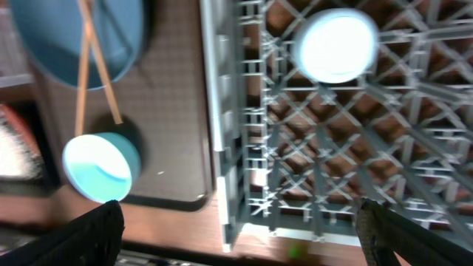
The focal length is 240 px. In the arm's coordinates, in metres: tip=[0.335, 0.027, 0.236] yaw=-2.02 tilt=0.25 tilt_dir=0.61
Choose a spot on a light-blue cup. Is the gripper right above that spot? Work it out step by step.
Light-blue cup: pixel (100, 156)
Spot straight below the gripper: (275, 105)
Error right in the picture: about -0.297 m
Error up in the picture: about -0.105 m
Picture right, in the arm's axes = (cos(yaw), sin(yaw)) = (cos(-2.02), sin(-2.02)) = (-0.434, -0.901)
Picture up, in the arm's axes = (-sin(yaw), cos(yaw)) = (0.901, -0.434)
Move = error right * picture right + error up * picture up = -0.297 * (-0.434, -0.901) + (-0.105) * (0.901, -0.434) = (0.034, 0.313) m
Target = tip + move = (0.335, 0.027) + (0.034, 0.313) = (0.369, 0.340) m
Distance to move = sqrt(0.034^2 + 0.313^2) = 0.315 m
Lined up (within 0.02 m)? 0.315 >= 0.02, so no
